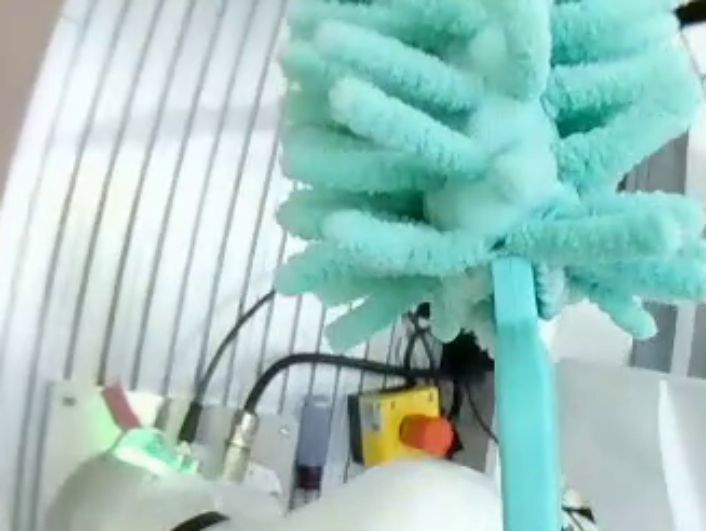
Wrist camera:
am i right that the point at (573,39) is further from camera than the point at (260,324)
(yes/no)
no

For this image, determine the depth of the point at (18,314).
Roughly 596 mm from the viewpoint.

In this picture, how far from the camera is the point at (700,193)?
998 mm.

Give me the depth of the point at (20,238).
It's roughly 601 mm from the lens.

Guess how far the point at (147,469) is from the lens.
Estimated at 572 mm.

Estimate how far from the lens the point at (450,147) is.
117 mm or so.

